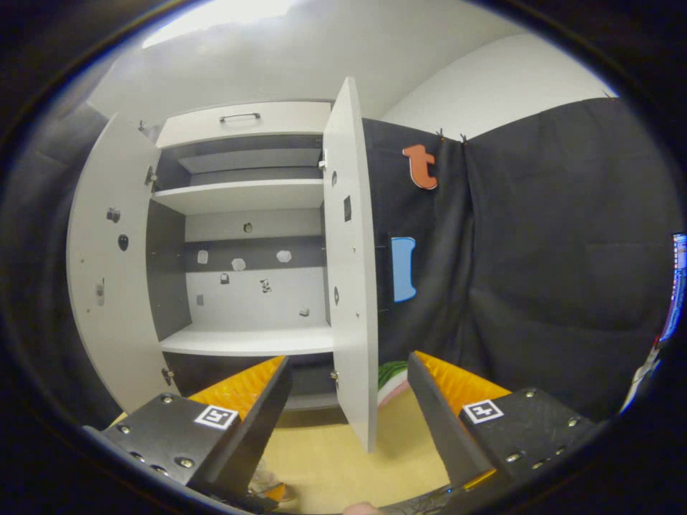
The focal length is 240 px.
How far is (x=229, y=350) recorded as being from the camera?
46.6 cm

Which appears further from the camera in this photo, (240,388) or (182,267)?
(182,267)

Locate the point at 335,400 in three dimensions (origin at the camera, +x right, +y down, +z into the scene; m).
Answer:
(-0.025, 0.466, 0.543)

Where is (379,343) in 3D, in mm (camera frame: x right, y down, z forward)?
(157, 425, 925)

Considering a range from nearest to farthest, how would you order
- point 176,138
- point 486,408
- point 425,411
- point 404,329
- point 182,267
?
point 486,408 → point 425,411 → point 176,138 → point 182,267 → point 404,329

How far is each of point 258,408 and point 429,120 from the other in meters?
2.03

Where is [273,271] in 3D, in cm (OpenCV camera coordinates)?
(-24.5, 5.5, 77.6)

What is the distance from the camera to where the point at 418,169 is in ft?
3.30

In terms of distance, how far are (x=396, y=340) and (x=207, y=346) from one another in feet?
2.54

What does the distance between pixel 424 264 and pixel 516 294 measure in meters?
0.47

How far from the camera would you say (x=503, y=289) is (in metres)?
0.87

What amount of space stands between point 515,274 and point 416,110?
1.76 meters

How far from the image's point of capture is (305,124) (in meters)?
0.52

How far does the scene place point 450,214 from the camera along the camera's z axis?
1.02 m

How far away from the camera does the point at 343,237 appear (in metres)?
0.37

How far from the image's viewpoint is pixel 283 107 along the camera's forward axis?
1.673ft

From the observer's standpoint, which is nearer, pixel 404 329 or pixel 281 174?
pixel 281 174

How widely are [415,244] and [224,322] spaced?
2.828 feet

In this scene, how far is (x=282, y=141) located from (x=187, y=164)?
0.34m

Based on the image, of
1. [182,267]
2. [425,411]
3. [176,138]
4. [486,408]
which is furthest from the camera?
[182,267]

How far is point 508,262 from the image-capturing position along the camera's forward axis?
0.86 metres

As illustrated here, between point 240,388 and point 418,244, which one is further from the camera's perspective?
point 418,244

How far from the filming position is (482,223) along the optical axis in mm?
1002
